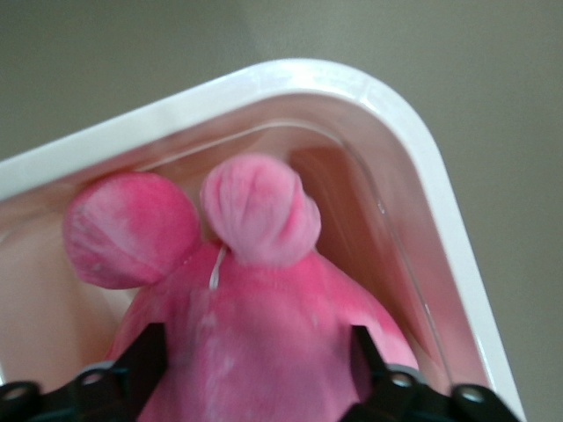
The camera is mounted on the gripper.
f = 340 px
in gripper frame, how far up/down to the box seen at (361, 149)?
91 mm up

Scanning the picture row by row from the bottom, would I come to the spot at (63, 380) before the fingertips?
Yes

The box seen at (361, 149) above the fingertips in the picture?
Yes

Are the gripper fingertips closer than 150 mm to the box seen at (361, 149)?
Yes

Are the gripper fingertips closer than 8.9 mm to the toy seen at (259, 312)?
No

